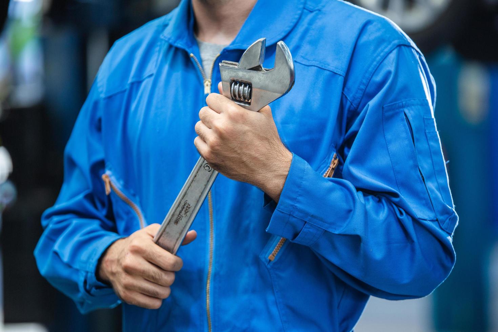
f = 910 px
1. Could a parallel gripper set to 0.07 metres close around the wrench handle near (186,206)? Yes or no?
yes
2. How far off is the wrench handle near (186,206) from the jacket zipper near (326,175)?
around 0.22 metres
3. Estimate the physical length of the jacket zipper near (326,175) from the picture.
around 0.19 metres
